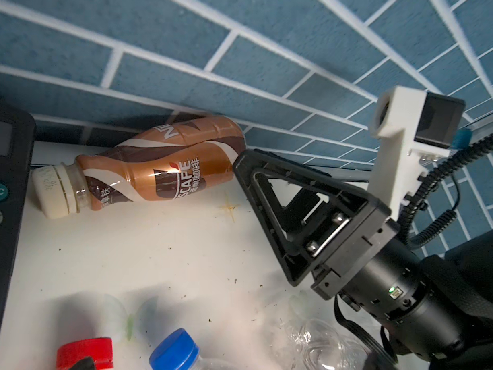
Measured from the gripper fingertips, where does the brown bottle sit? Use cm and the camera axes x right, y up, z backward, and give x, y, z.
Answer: (-3.8, 8.8, -11.4)
